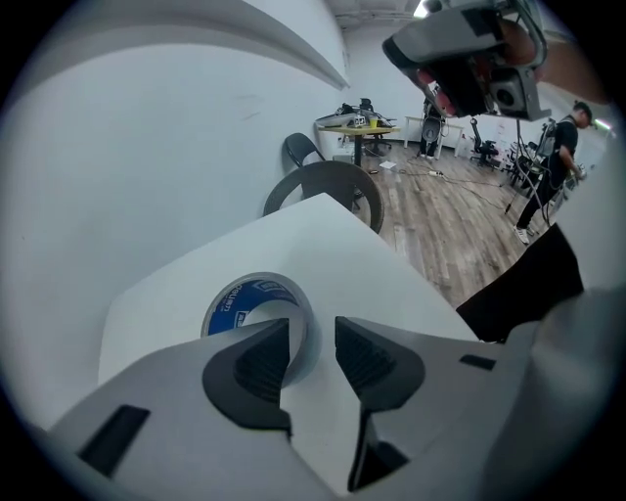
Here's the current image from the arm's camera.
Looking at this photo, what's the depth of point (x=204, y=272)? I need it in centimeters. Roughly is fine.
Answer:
20
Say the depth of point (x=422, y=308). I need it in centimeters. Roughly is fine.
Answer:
12
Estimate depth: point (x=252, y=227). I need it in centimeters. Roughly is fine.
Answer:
25
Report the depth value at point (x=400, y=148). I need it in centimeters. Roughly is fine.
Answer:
261
